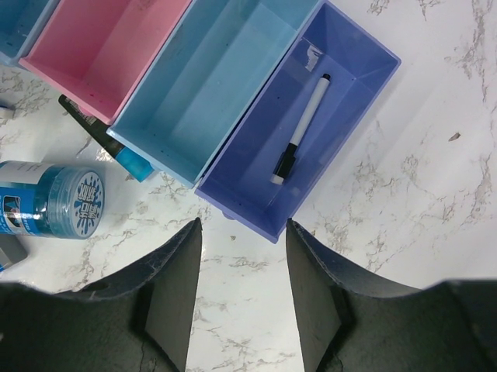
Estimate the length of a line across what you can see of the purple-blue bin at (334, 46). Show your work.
True span ≈ 16.6 cm
Edge pixels: (232, 217), (363, 30)
Span in pixels = √((363 − 232)² + (217 − 30)²) = 228 px
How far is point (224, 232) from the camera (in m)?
0.310
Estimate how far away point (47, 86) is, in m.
0.283
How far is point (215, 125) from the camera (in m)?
0.290
